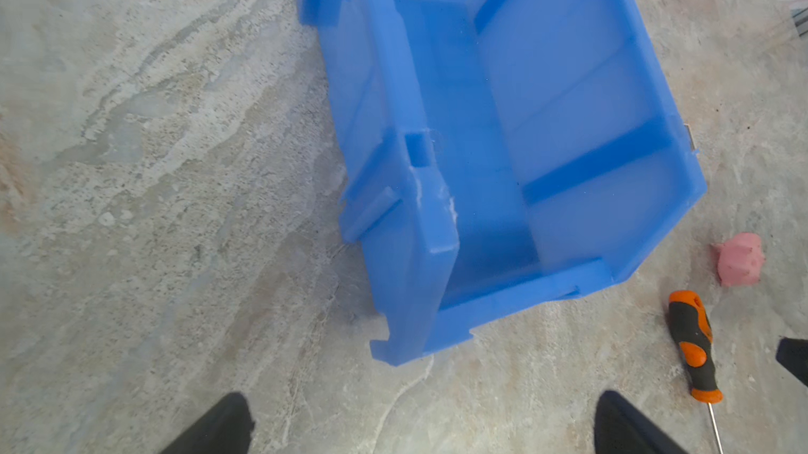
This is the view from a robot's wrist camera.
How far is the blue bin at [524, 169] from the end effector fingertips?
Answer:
198 millimeters
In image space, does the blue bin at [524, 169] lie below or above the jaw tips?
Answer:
above
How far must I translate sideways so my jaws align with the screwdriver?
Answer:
right: 213 millimeters
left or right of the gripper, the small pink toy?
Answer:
right
